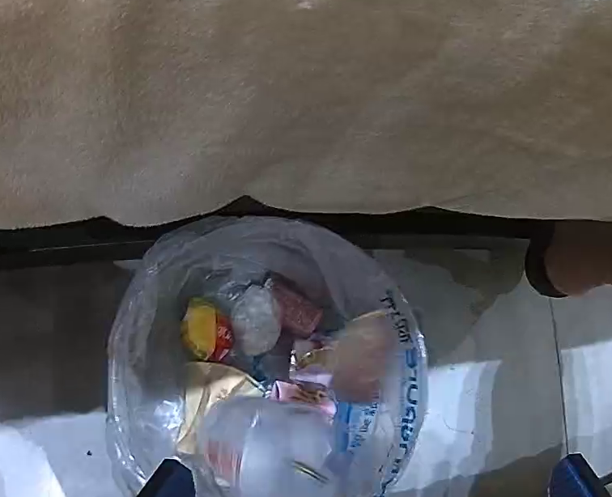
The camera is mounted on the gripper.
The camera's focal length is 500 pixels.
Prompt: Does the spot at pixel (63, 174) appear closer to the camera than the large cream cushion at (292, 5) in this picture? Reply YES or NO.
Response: NO.

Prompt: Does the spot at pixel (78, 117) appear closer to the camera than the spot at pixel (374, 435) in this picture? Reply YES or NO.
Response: YES.

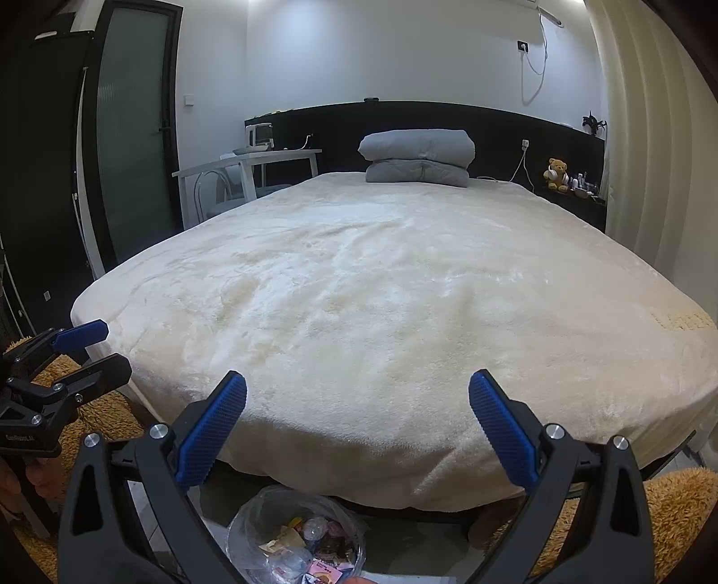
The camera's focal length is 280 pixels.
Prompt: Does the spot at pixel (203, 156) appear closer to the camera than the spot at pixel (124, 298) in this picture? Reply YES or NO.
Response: NO.

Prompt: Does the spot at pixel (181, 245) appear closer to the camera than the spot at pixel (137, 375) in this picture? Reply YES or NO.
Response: NO.

